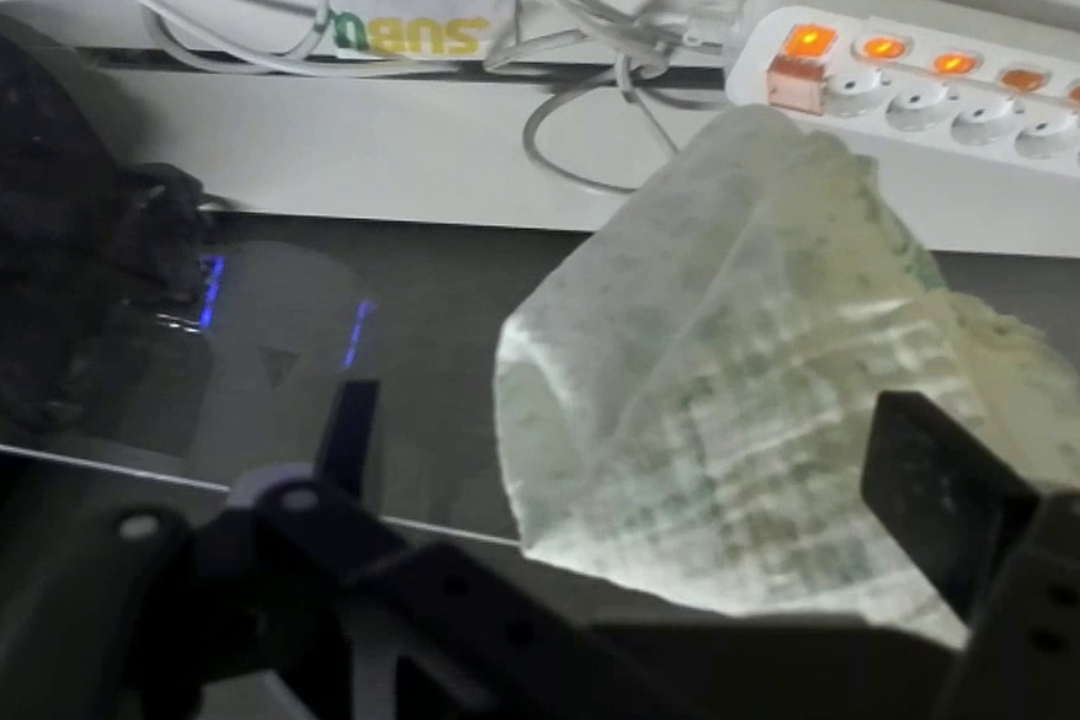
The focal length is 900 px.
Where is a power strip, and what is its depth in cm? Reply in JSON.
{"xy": [906, 68], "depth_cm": 51.4}
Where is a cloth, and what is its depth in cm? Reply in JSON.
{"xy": [709, 342], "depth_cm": 21.9}
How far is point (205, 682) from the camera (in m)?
0.11
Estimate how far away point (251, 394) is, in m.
0.75
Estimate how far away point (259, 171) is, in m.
0.73
